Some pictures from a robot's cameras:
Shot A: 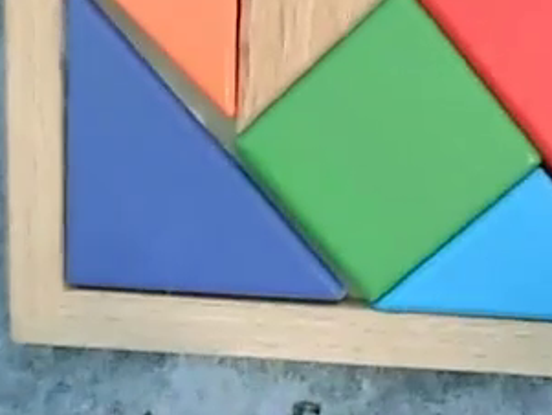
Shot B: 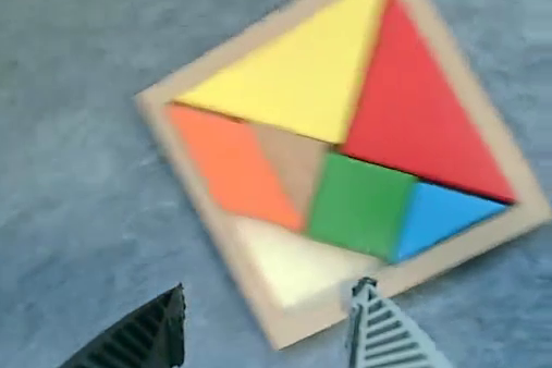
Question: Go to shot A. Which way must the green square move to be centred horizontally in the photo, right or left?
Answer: Left

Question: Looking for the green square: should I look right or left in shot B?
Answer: Right

